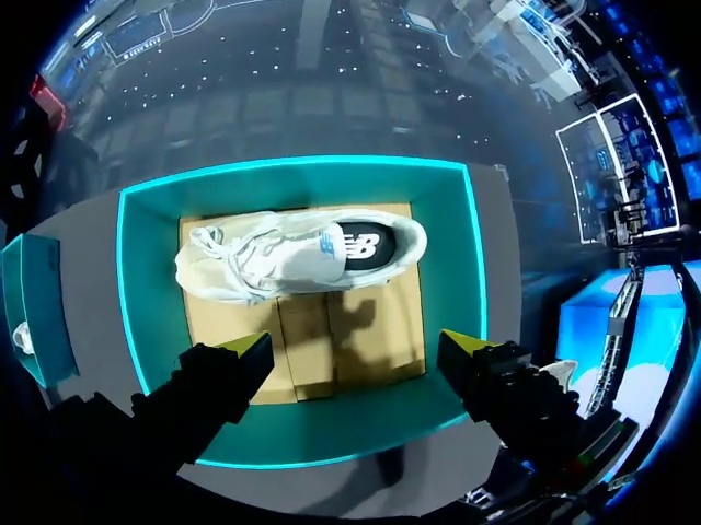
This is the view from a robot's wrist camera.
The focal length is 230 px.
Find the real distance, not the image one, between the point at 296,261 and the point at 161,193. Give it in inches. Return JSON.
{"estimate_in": 6.3}
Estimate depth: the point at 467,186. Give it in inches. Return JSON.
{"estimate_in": 8.8}
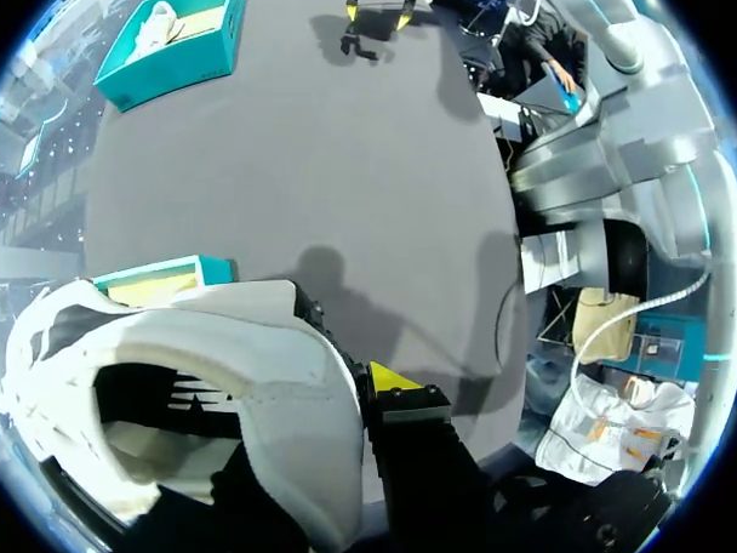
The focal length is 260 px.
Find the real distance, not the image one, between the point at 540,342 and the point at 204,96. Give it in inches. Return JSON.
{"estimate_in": 90.7}
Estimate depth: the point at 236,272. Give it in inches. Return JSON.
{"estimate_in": 15.1}
